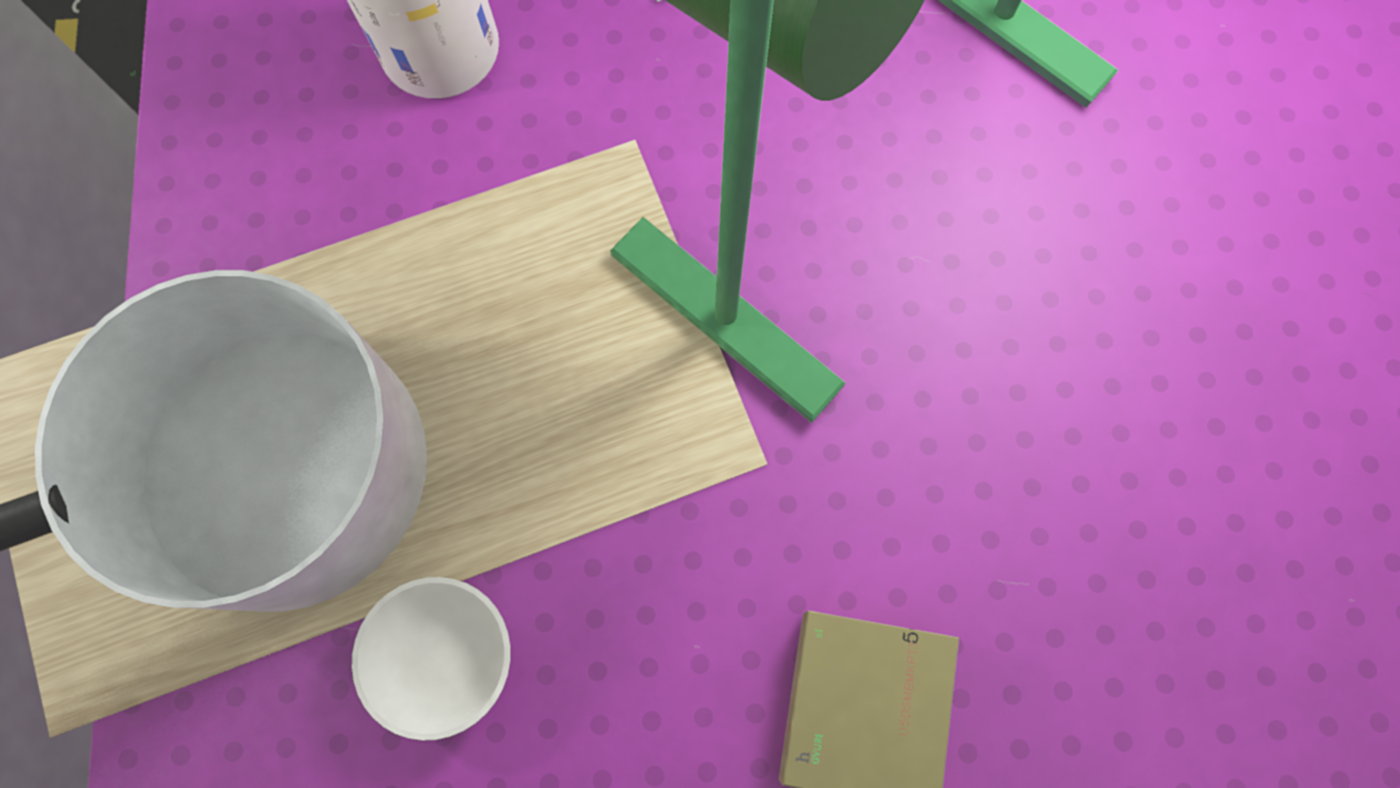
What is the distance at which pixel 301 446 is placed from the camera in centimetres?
59.6

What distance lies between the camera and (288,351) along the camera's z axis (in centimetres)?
61.1

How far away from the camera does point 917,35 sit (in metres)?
0.672

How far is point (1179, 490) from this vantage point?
0.597 meters

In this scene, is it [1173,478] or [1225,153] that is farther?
[1225,153]

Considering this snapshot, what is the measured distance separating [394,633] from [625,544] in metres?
0.136

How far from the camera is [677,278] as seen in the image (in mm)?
614

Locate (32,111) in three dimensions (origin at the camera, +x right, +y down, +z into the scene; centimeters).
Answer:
(-72.9, -30.9, 112.1)

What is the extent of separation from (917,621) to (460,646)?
10.06 inches

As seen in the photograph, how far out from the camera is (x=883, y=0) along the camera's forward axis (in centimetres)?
39.8

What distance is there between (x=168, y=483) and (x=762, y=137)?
1.351ft

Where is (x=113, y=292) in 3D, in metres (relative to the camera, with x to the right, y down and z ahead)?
(-0.720, -0.125, 1.259)

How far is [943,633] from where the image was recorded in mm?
576

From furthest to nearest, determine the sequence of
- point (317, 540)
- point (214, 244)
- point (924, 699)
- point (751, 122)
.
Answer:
1. point (214, 244)
2. point (317, 540)
3. point (924, 699)
4. point (751, 122)

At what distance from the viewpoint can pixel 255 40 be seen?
67.0 centimetres

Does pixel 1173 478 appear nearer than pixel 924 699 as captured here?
No

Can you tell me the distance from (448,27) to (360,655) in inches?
14.03

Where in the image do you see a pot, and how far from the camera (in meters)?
[224, 449], 0.595 meters
